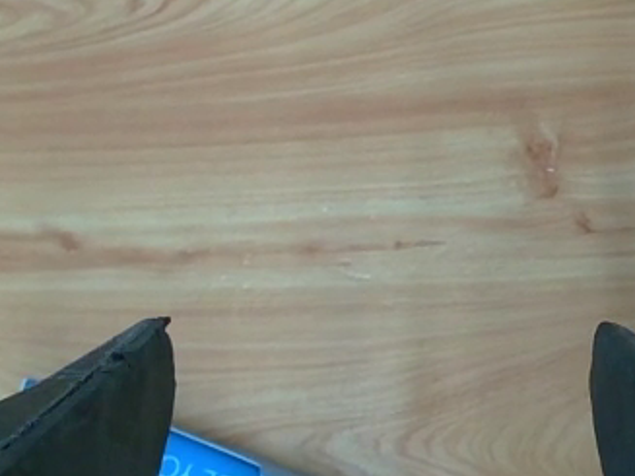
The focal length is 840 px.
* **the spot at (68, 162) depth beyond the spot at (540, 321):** 6.0 cm
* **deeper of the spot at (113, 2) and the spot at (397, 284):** the spot at (113, 2)
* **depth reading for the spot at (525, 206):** 34.1 cm
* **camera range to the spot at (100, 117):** 39.2 cm
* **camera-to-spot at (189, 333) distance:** 36.2 cm
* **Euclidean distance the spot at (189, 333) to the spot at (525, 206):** 15.1 cm
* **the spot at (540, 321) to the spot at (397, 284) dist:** 6.0 cm
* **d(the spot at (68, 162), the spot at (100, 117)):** 2.5 cm
